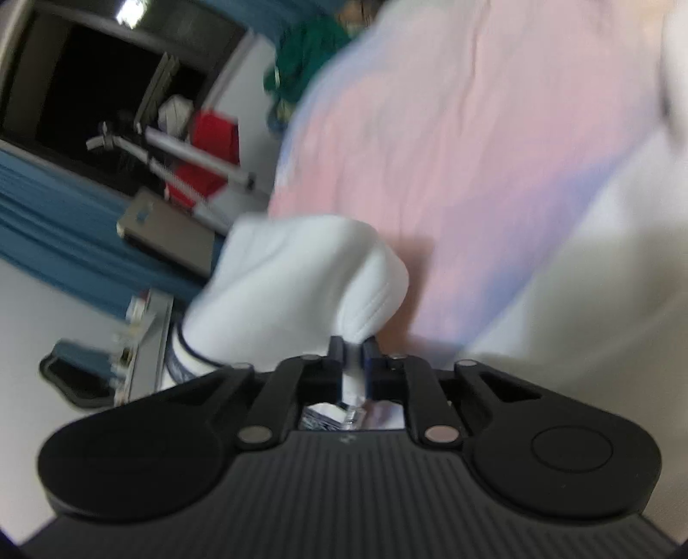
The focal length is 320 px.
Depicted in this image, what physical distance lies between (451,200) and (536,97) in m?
0.087

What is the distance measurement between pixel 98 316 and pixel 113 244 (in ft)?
2.214

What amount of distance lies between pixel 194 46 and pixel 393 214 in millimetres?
1810

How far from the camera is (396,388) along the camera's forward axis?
0.091 m

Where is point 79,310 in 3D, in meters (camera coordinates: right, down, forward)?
(-2.062, 0.312, 1.765)

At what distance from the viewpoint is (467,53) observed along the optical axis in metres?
0.202

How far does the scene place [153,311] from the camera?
1.679 metres

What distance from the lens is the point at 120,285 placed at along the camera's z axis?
1863 millimetres

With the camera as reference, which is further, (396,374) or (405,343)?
(405,343)

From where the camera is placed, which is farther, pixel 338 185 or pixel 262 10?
pixel 262 10

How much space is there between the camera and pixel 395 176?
0.225 metres

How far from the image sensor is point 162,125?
5.831 ft

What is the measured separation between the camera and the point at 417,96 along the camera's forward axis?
231 millimetres

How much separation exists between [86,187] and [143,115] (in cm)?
57.8

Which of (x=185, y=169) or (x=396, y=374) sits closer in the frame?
(x=396, y=374)

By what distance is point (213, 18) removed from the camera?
1190 mm

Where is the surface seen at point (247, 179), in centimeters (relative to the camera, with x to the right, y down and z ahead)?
(-36.4, -32.1, 106.4)

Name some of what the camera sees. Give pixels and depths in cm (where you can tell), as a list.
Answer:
- white garment (301,284)
- bed sheet (452,142): 19.4 cm
